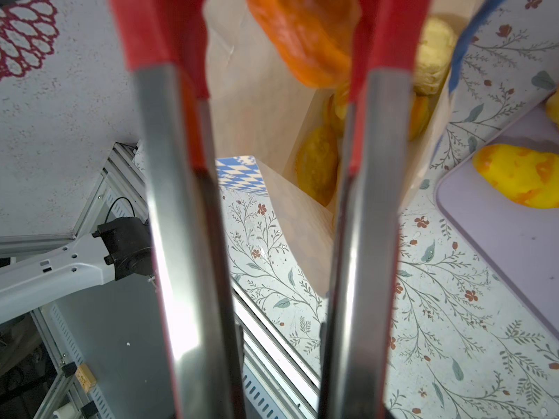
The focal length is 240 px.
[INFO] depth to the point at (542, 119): 281 mm
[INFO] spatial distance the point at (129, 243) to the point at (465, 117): 510 mm
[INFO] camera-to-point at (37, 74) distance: 423 mm
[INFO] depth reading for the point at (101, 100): 518 mm
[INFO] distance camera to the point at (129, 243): 356 mm
